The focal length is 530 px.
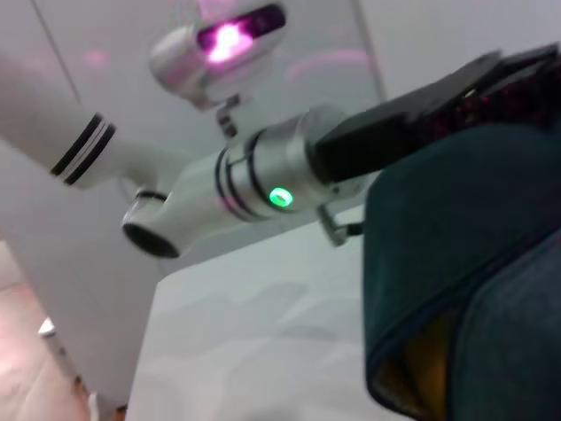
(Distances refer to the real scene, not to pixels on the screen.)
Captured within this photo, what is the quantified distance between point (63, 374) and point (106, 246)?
2.514ft

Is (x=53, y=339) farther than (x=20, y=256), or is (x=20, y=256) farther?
(x=53, y=339)

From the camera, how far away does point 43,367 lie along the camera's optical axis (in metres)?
1.956

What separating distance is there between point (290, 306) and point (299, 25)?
2.291ft

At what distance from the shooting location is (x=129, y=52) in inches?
42.23

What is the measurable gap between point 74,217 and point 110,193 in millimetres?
111

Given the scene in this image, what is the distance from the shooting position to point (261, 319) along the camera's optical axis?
525 millimetres

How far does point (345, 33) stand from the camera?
1.066 meters

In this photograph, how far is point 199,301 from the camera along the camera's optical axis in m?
0.605

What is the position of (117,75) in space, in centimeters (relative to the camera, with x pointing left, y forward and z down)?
(32.8, 109.4, -27.2)

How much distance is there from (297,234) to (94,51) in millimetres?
630

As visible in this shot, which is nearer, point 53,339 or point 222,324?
point 222,324

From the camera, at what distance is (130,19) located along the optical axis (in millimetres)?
1046

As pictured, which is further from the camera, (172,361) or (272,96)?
(272,96)

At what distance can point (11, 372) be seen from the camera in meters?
1.991

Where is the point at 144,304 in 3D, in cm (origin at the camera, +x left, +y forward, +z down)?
(35.7, 141.5, 24.6)

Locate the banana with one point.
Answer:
[424, 378]

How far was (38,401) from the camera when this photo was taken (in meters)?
1.747
